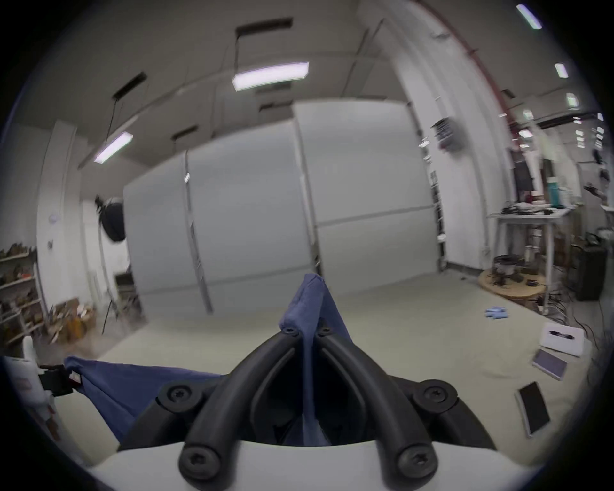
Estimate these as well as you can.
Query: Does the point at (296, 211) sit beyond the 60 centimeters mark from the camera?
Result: Yes.
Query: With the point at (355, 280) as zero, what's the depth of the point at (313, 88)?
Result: Approx. 320 centimeters.
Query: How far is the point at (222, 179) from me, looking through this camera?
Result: Approx. 136 centimeters.
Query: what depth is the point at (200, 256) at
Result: Approx. 141 centimeters.
